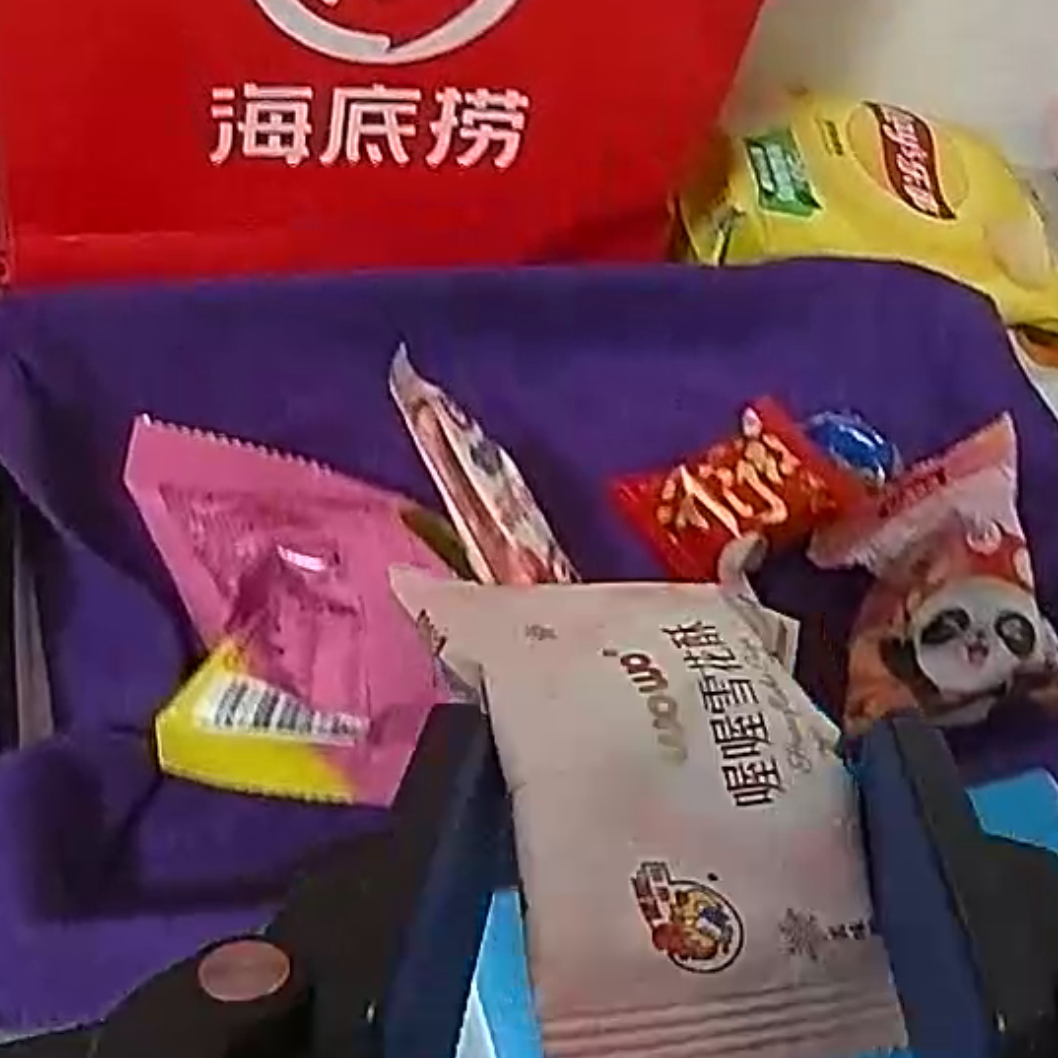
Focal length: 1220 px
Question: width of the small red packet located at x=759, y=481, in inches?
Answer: 1.5 in, roughly.

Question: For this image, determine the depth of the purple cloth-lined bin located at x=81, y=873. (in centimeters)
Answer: Close to 23.5 cm.

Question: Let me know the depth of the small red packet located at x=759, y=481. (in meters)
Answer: Looks like 0.372 m.

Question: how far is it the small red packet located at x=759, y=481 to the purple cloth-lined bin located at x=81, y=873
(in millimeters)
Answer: Close to 226 mm.

